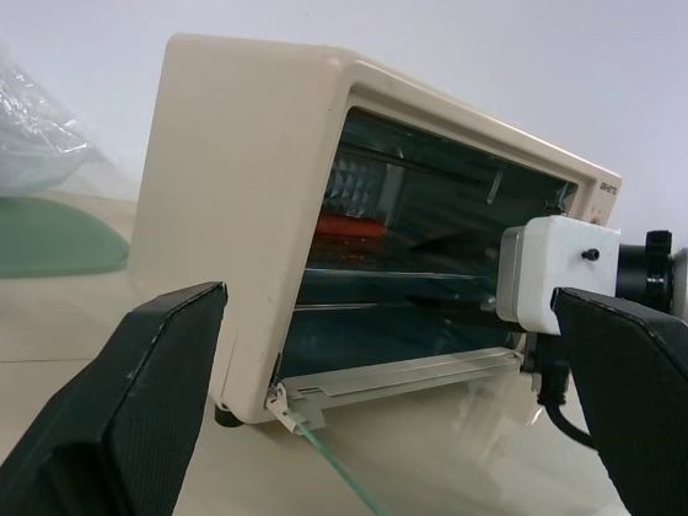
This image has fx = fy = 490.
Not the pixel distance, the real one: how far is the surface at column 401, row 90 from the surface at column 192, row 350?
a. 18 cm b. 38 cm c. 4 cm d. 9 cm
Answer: a. 18 cm
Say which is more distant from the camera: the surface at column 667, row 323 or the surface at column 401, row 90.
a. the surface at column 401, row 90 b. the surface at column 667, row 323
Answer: a. the surface at column 401, row 90
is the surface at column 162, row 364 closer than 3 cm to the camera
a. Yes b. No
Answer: b. No
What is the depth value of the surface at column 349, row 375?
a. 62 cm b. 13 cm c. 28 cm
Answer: c. 28 cm
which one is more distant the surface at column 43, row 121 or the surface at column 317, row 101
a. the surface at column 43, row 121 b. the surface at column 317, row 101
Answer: a. the surface at column 43, row 121
